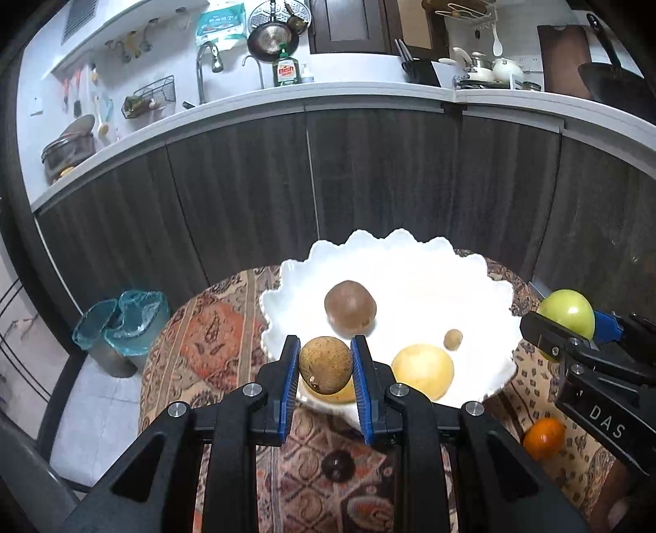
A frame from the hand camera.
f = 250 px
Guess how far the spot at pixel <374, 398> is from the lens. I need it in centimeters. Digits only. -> 7.3
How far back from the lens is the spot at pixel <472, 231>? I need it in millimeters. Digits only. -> 632
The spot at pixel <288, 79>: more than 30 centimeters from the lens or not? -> Yes
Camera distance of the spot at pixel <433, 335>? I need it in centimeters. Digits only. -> 27.7
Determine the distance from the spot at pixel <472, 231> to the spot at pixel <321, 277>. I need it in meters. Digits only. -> 0.541
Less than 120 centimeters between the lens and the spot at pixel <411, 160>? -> Yes
